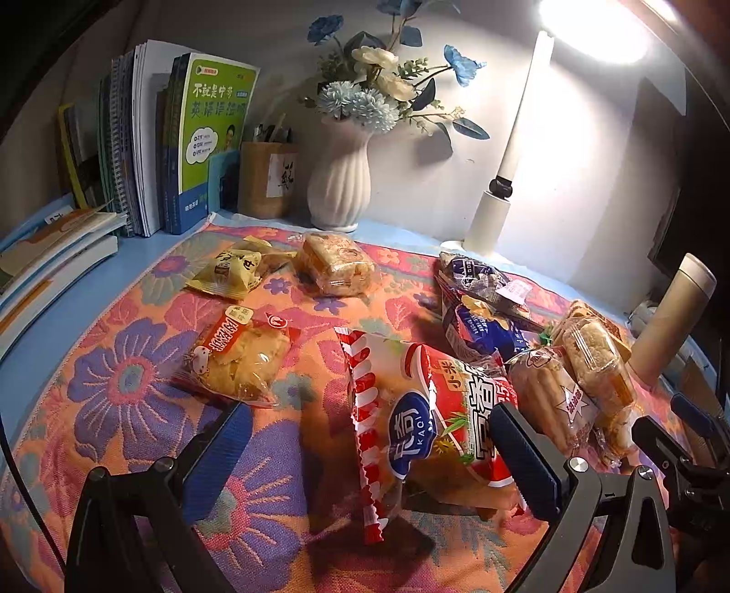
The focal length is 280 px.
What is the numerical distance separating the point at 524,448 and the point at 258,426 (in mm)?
131

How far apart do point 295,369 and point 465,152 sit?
42.4 centimetres

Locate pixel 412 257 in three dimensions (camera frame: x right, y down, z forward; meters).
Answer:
(0.056, -0.081, 0.336)

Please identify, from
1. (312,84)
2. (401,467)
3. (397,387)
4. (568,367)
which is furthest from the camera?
(312,84)

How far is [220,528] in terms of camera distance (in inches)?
3.60

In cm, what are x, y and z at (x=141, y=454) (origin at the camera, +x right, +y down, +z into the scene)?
(-12.2, 7.1, 10.3)

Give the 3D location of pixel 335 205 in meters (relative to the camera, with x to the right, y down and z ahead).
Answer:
(-0.044, -0.163, 0.367)

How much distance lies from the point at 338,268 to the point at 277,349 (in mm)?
100

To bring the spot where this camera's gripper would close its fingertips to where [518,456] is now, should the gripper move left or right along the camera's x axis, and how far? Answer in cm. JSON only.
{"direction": "right", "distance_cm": 5.3}

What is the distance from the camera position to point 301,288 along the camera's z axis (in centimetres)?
25.2

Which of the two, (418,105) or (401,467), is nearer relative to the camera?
(401,467)

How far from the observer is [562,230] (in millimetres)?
425

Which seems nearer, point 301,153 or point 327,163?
point 327,163

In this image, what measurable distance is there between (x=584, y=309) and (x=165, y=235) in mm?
514

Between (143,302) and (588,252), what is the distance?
0.713m

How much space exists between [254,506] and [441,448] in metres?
0.092

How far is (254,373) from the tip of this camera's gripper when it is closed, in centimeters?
6.2

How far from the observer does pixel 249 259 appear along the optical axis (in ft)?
0.732

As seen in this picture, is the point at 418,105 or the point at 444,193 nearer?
the point at 418,105

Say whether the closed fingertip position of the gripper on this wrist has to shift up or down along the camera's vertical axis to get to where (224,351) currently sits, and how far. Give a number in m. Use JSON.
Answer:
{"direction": "up", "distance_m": 0.019}

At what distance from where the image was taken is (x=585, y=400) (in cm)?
13.6

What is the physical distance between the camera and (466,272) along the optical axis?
10.42 inches

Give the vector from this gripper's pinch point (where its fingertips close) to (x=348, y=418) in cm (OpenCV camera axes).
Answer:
(-1.0, 2.2, 3.0)

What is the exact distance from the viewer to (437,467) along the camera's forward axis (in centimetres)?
9.6

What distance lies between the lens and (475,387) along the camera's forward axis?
114 millimetres

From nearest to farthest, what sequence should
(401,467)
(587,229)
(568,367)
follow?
(401,467), (568,367), (587,229)

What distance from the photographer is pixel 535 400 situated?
14.7 centimetres
